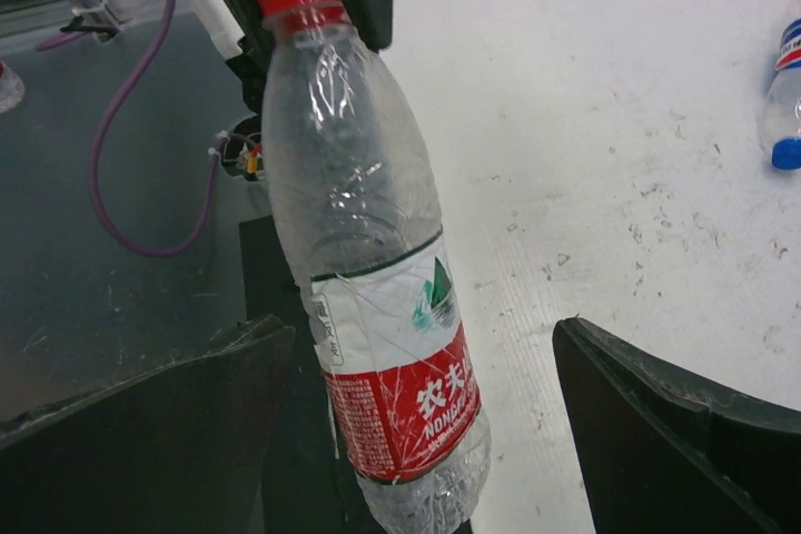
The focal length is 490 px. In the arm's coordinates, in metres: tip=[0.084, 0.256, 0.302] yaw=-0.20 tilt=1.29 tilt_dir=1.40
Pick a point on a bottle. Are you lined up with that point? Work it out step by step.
Bottle: pixel (349, 177)
Spot straight below the gripper: (426, 341)
Offset right in the picture ≈ -0.020 m
Offset up in the picture ≈ 0.042 m
Picture right, in the arm's axes = (cos(yaw), sin(yaw)) = (cos(-0.20), sin(-0.20)) = (0.980, -0.199)
Picture up, in the arm's axes = (-sin(yaw), cos(yaw)) = (0.199, 0.980)
Move = offset right × picture right + offset up × picture up = -0.020 × (0.980, -0.199) + 0.042 × (0.199, 0.980) = (-0.011, 0.045) m
Target = tip + move = (0.084, 0.256) + (-0.011, 0.045) = (0.073, 0.301) m
Length of the move = √((-0.011)² + 0.045²) = 0.046 m
Lined up (within 0.02 m)? 0.046 ≥ 0.02, so no
